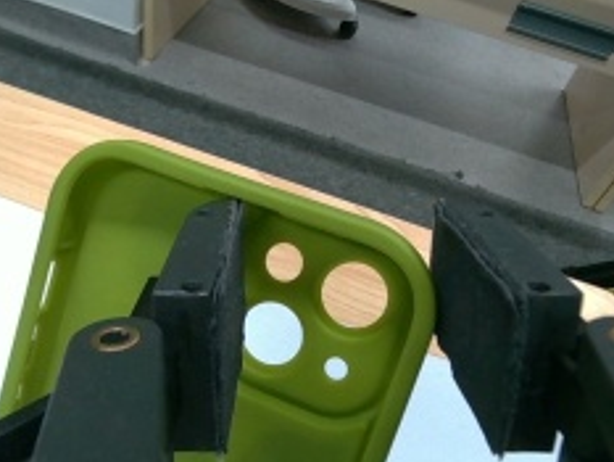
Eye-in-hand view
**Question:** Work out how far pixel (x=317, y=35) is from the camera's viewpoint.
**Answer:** Roughly 1.74 m.

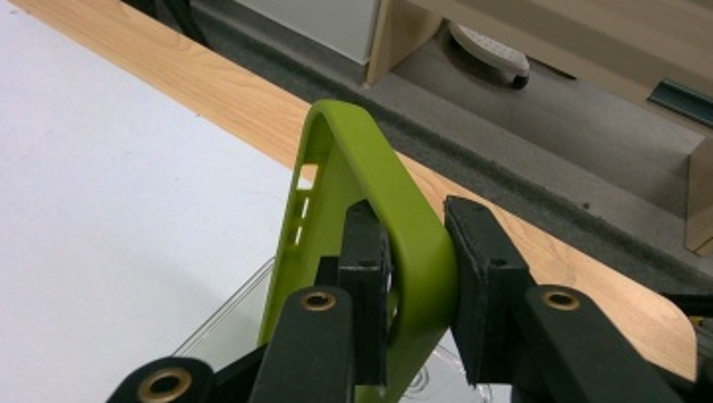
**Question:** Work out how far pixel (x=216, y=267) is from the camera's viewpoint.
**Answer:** Roughly 0.25 m.

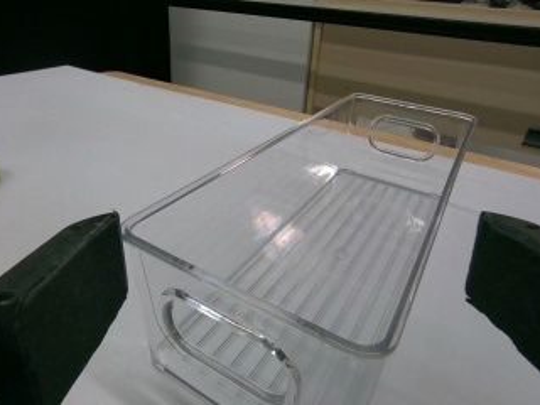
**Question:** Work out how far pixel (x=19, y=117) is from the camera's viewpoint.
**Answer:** Roughly 0.42 m.

